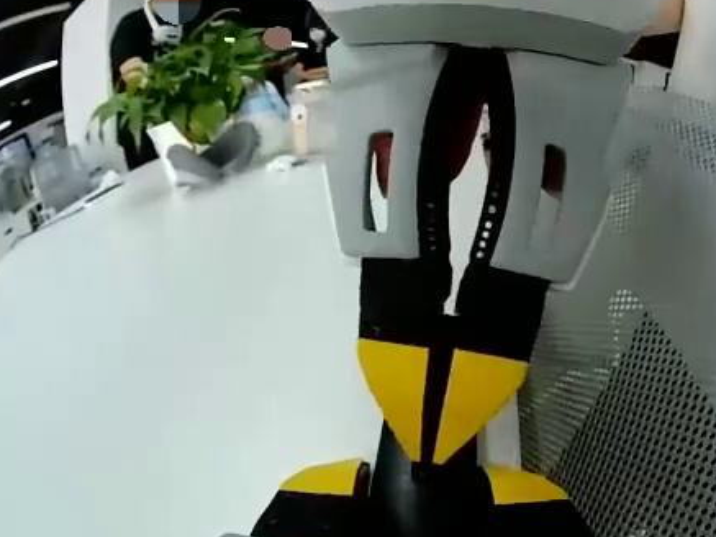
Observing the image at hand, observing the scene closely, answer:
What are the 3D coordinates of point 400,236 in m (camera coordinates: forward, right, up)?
(0.086, 0.011, 0.008)

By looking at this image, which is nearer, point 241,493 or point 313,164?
point 241,493

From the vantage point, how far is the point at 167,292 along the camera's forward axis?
0.260 m

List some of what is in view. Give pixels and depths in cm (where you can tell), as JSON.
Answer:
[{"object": "bare white table", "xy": [131, 364]}, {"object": "potted plant", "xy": [189, 84], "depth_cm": 51.4}]

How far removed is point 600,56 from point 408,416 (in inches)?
4.35

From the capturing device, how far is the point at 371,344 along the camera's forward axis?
0.093 metres

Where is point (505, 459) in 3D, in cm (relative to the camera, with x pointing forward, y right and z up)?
(11.2, 5.5, -7.5)

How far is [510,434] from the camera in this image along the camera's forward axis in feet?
0.399

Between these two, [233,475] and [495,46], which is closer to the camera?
[495,46]

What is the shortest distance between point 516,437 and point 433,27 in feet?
0.481

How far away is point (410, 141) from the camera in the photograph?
8.1 cm

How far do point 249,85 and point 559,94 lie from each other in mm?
665

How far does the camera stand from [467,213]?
33.3 centimetres

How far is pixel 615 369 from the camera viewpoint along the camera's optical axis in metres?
0.138

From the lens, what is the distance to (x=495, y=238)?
7.9 cm

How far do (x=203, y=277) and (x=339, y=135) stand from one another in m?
0.229

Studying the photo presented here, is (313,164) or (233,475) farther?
(313,164)

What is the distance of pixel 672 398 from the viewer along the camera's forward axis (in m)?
0.100
